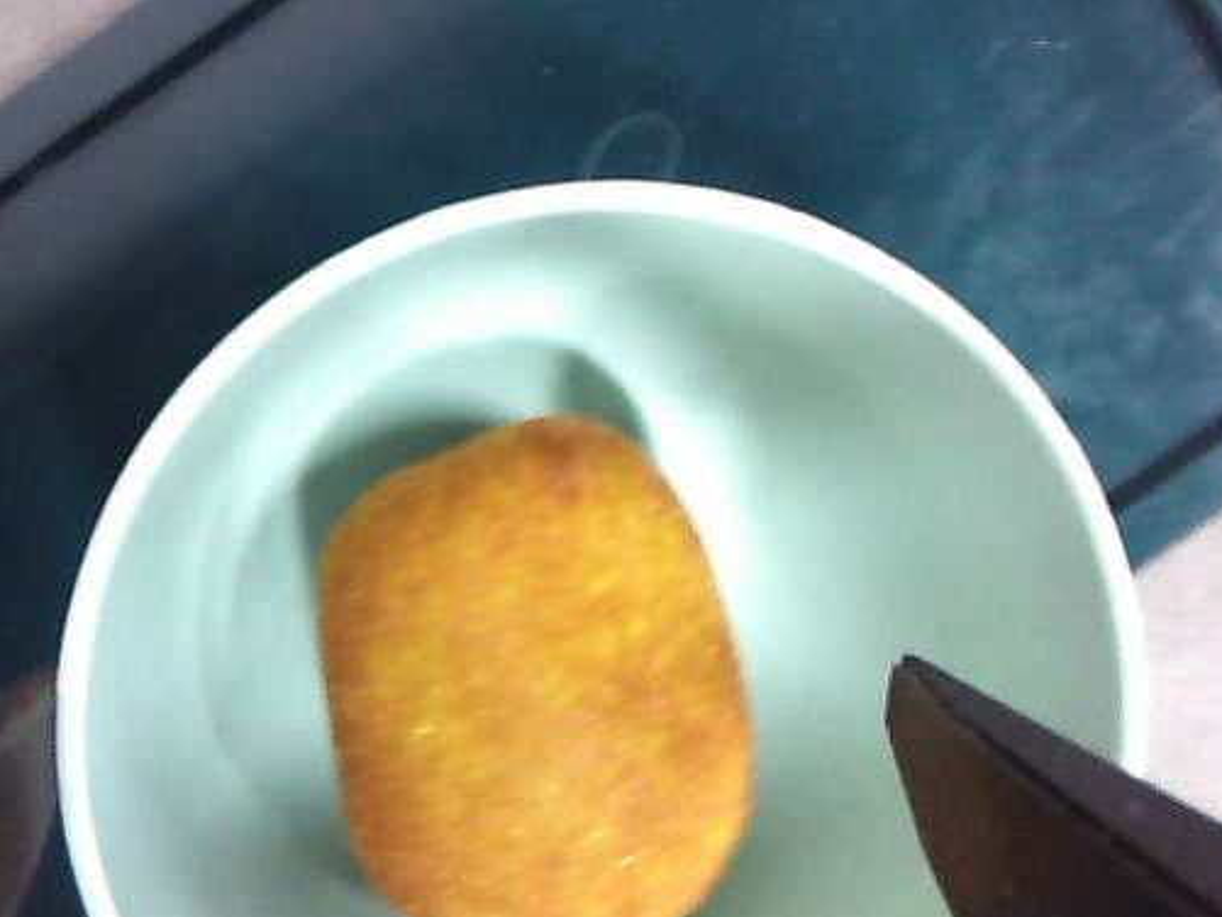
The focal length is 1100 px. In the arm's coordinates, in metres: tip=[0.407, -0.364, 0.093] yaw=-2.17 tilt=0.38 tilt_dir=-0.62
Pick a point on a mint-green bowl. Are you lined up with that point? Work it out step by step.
Mint-green bowl: at (891, 493)
Going straight down, the gripper lands at: (491, 667)
Error right in the image ~ 0.059 m
Error up in the image ~ 0.021 m
Image right, in the arm's axes = (cos(yaw), sin(yaw)) = (cos(-2.17), sin(-2.17)) = (-0.564, -0.826)
Image up, in the arm's axes = (-sin(yaw), cos(yaw)) = (0.826, -0.564)
Move = error right * image right + error up * image up = 0.059 * (-0.564, -0.826) + 0.021 * (0.826, -0.564) = (-0.016, -0.061) m
Target = tip + move = (0.407, -0.364) + (-0.016, -0.061) = (0.391, -0.425) m
Length of the move = sqrt((-0.016)**2 + (-0.061)**2) = 0.063 m
Lined up (within 0.02 m)? 0.063 >= 0.02, so no
